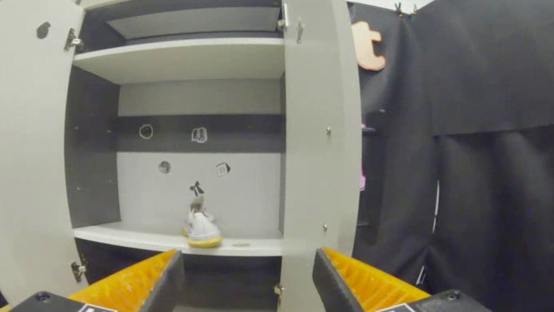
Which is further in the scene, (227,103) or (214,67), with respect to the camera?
(227,103)

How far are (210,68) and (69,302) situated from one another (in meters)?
0.626

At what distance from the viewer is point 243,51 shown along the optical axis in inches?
19.13

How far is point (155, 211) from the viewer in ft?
2.256

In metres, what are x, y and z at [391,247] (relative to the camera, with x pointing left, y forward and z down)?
(-0.521, 0.987, 0.454)

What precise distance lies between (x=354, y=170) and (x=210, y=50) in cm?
42.3

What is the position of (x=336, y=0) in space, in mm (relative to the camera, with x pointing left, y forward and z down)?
(-60, 190, -161)

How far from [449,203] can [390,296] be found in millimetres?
1095

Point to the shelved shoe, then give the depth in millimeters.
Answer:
(202, 228), 459 millimeters

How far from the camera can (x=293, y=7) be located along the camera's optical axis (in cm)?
34.2

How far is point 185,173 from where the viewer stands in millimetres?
698

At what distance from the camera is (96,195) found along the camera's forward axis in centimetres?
53.9

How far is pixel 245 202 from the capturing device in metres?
0.718

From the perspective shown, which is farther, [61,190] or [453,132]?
[453,132]

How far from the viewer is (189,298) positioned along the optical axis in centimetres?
51.1

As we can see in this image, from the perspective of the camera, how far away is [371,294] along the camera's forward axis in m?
0.095

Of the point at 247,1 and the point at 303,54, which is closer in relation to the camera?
the point at 303,54

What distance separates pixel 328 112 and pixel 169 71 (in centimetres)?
52.9
